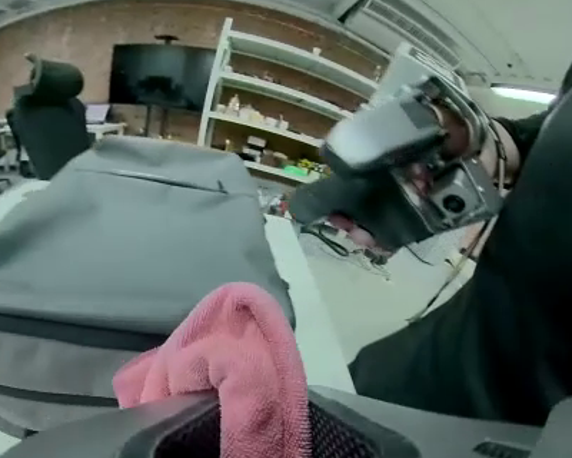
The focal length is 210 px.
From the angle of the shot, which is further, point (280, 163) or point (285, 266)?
point (280, 163)

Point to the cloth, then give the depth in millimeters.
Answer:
(242,402), 58 millimeters

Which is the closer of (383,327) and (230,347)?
(230,347)

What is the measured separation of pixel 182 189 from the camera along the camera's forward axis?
26.5 centimetres

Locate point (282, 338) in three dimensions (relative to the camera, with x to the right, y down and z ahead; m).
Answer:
(-0.001, 0.043, 0.078)

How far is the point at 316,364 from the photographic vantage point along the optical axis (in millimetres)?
229

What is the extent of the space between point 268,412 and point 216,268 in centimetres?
10.7

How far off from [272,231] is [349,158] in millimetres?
427

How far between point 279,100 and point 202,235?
2814mm

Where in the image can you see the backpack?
(105, 259)

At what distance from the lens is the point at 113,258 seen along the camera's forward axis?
0.13 m

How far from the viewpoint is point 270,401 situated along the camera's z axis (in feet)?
0.20

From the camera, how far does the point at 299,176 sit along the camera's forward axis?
2582 millimetres

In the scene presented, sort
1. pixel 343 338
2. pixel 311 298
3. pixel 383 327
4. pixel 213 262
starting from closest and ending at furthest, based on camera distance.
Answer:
pixel 213 262 < pixel 311 298 < pixel 343 338 < pixel 383 327

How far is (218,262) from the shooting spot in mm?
156

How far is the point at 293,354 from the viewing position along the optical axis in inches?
2.95

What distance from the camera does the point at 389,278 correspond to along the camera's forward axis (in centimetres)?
226.0

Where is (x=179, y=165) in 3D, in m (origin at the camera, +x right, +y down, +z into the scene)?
(-0.163, -0.106, 0.321)
